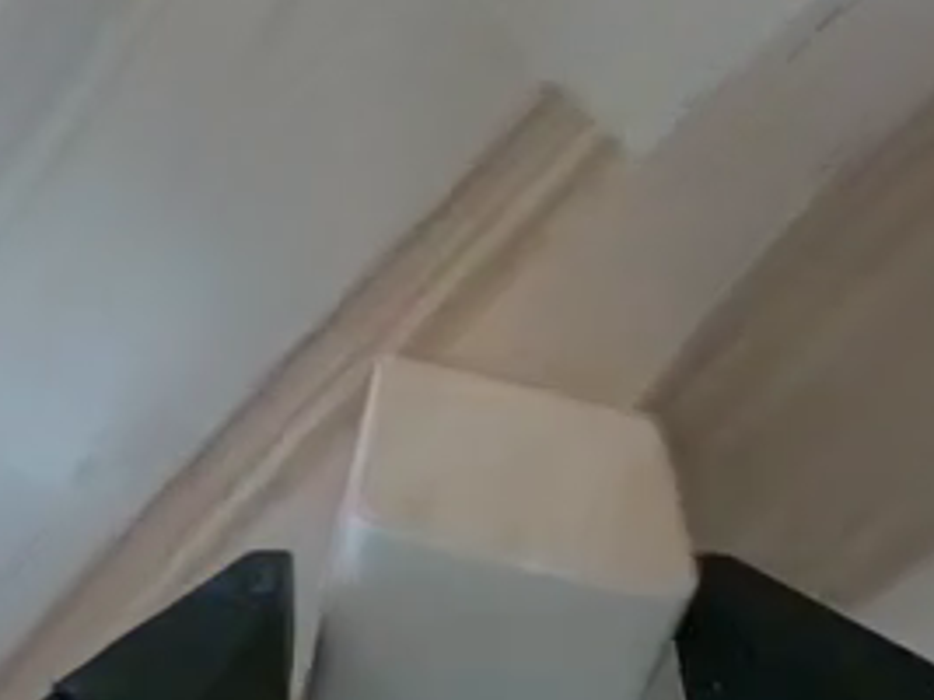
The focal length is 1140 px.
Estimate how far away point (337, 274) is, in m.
0.110
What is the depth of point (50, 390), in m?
0.120
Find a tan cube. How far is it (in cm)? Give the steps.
Pixel: (508, 582)
Opposite edges: (334, 560), (664, 637)
Span in pixels = √((664 − 334)² + (637 − 560)²) = 339 px
Real span ≈ 2.8 cm
Distance = focal length × real span / span in pixels = 1140 × 2.8 / 339 = 9.4 cm
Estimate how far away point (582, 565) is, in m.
0.094
